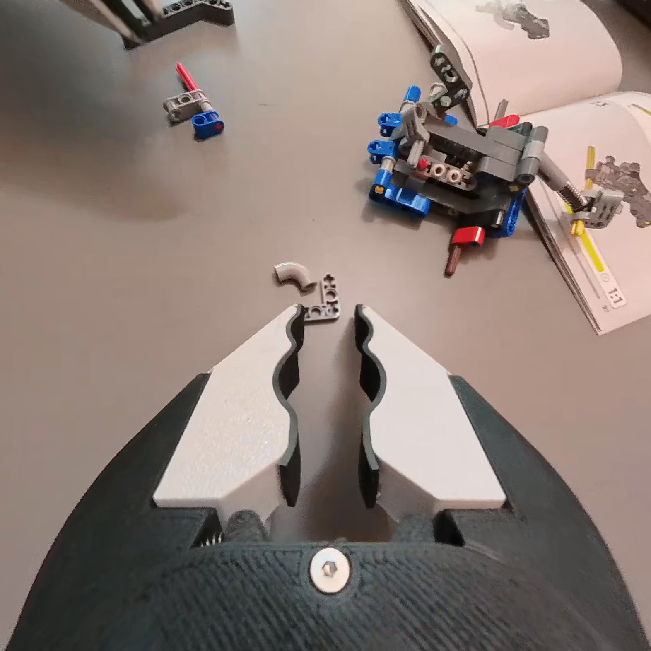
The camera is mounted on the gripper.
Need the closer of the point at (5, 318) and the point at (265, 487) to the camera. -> That would be the point at (265, 487).
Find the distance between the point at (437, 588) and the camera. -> 4.6 centimeters.
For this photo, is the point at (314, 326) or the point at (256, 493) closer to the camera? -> Looks like the point at (256, 493).
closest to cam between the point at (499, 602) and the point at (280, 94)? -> The nearer one is the point at (499, 602).
